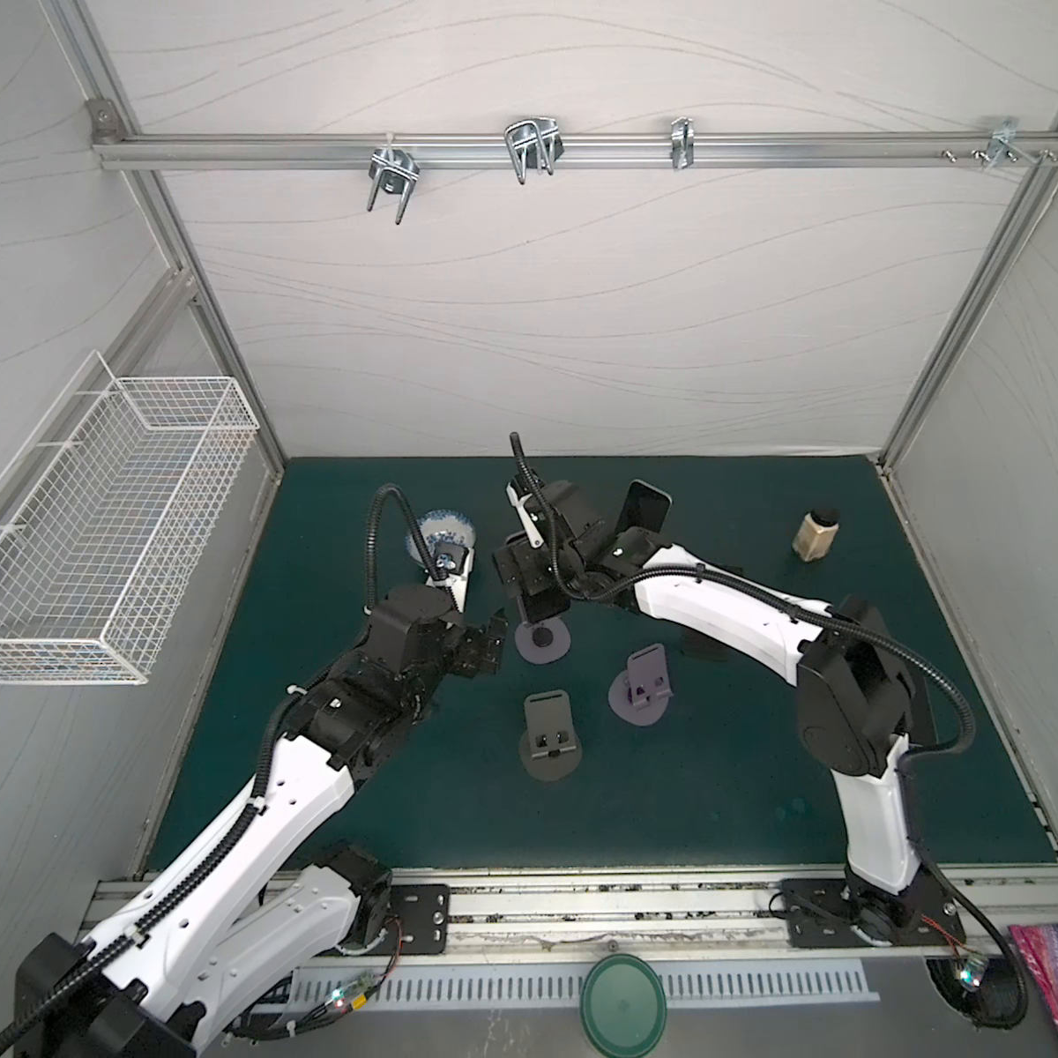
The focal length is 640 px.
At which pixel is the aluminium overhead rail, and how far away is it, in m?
(574, 149), 0.802 m
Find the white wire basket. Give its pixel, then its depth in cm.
(76, 564), 69.4 cm
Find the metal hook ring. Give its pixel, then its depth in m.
(681, 152), 0.798 m
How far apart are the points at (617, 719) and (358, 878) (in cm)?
39.8
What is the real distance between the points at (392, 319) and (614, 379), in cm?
39.2
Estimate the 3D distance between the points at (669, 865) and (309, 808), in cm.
49.2
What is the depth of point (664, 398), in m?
1.173
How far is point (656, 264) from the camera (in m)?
0.968
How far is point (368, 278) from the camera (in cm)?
98.0
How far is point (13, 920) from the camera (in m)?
0.656
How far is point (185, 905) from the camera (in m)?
0.423
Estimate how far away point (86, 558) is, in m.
0.700
